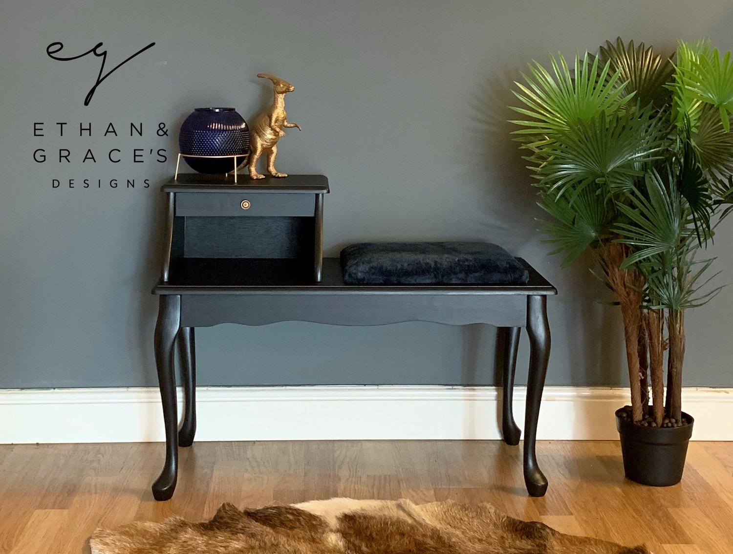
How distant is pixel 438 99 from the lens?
8.36ft

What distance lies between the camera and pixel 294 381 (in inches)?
107

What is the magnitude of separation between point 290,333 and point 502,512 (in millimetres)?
935

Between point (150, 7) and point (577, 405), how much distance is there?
1.98 metres

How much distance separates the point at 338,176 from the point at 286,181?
0.89 ft

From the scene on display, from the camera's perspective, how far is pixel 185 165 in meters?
2.56

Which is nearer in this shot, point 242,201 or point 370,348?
point 242,201

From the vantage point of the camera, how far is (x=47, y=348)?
2.65 meters

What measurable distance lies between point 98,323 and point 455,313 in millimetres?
1255

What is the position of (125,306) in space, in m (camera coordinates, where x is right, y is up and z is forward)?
(-0.83, -0.10, 2.64)

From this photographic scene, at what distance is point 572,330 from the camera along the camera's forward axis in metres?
2.71

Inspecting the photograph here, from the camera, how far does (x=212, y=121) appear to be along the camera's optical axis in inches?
91.0

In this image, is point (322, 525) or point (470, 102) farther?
point (470, 102)

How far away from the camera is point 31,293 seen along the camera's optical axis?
2607 millimetres

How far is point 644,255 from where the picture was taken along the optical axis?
84.1 inches

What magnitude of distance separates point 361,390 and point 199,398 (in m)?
0.57

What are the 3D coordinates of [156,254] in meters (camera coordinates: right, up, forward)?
(-0.71, 0.08, 2.60)

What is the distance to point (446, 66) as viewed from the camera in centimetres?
253

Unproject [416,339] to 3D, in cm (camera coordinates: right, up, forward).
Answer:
(18, -22, 271)

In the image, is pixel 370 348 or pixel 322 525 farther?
pixel 370 348

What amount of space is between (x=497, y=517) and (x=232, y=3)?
1773mm
